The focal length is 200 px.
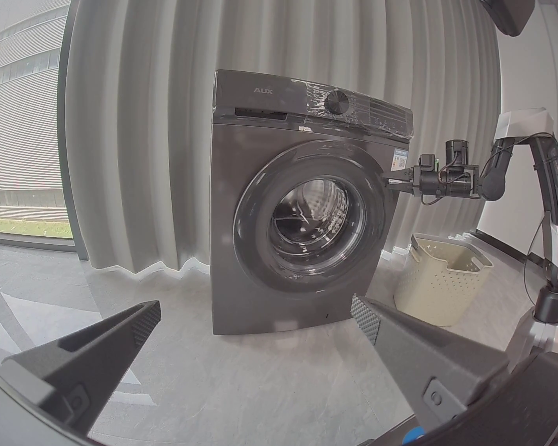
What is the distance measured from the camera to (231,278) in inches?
22.96

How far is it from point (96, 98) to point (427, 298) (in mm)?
1625

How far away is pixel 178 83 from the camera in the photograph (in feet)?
2.025

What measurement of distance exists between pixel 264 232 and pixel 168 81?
67.2 cm

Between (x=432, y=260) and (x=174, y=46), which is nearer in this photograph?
(x=174, y=46)

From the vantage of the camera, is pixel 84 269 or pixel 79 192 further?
pixel 84 269

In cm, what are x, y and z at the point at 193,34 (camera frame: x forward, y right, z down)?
(54.8, -31.7, -74.2)

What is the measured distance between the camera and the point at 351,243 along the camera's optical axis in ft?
2.151

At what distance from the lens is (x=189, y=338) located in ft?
2.156

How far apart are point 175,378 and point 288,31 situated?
1.432m

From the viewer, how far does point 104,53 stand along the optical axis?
44.8cm

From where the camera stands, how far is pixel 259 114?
412 millimetres

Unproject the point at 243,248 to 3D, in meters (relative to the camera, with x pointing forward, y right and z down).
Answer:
(0.511, -0.090, 0.066)

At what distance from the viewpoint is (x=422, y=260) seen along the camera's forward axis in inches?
29.97

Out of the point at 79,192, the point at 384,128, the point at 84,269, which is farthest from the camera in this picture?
the point at 84,269

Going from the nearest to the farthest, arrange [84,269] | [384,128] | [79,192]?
[384,128] → [79,192] → [84,269]

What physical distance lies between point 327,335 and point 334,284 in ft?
0.804

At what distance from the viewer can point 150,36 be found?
488 millimetres

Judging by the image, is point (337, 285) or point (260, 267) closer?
point (260, 267)

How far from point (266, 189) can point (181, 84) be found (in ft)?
1.942

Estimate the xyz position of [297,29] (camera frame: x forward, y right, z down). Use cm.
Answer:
(69.2, 11.6, -88.2)

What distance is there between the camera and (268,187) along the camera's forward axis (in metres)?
0.498

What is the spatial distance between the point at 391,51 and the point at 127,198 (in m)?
1.560
